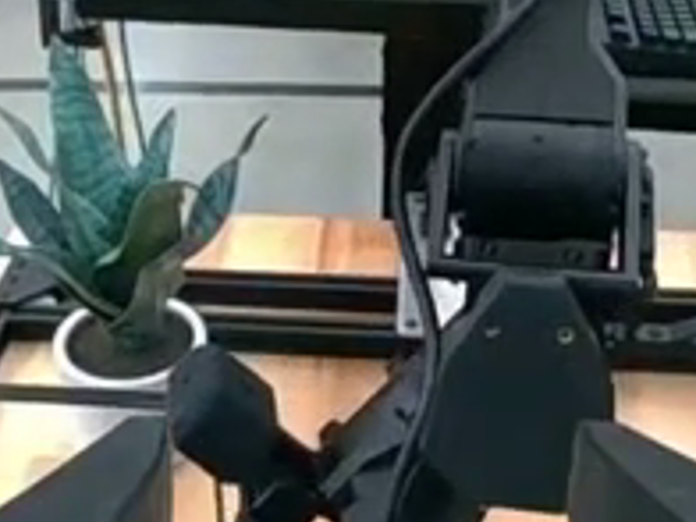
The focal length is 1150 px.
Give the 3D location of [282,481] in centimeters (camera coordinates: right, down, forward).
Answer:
(-2.7, 8.7, 45.5)

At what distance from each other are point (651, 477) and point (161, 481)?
0.127 feet

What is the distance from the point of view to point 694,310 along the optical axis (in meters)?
0.822

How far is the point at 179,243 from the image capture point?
2.070 ft

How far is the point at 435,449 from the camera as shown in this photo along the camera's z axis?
1.247 ft

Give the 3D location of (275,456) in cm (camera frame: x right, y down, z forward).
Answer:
(-2.9, 7.6, 44.9)

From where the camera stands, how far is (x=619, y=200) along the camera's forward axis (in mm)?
421

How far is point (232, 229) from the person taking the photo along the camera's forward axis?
0.921 meters

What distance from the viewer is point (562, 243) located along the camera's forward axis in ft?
1.372

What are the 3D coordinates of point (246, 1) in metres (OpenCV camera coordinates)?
(-0.091, -0.229, 1.015)

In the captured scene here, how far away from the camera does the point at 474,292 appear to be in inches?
16.21

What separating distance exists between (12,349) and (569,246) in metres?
0.496

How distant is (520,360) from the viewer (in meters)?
0.372

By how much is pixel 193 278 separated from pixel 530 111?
44.9cm

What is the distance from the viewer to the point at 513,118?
43.6 centimetres
